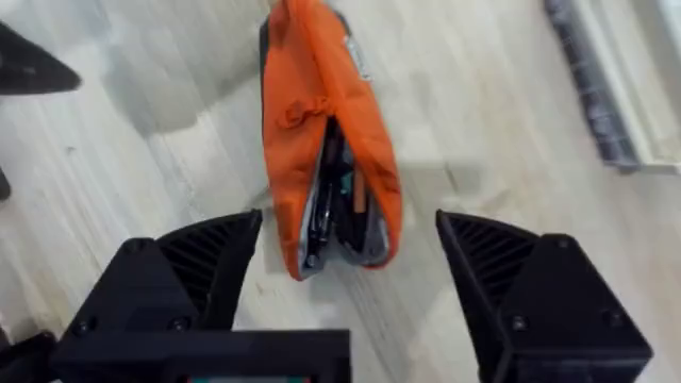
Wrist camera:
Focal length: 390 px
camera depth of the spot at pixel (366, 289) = 381 millimeters
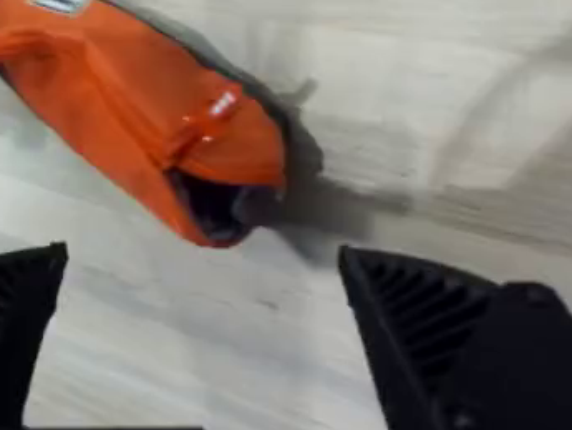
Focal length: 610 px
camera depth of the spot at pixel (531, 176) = 317 millimeters
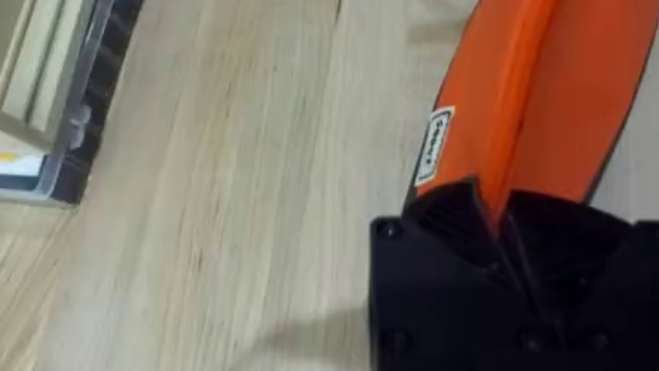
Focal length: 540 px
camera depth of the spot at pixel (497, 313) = 109 millimeters
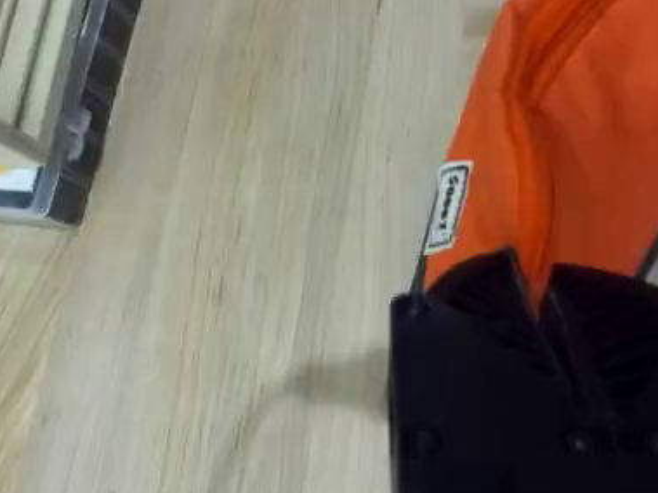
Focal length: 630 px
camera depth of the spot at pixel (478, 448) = 103 millimeters
